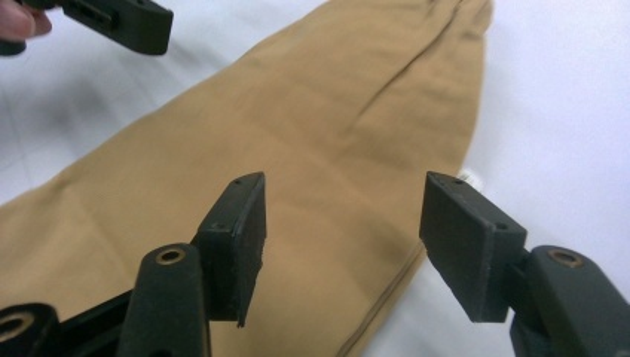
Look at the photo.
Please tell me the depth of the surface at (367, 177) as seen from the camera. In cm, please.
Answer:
16.4cm
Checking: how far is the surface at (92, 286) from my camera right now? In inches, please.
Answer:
6.2in
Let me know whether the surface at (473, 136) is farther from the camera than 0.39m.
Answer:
no
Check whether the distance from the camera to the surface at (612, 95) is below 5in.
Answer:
no
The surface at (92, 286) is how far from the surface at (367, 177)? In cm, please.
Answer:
14.6cm
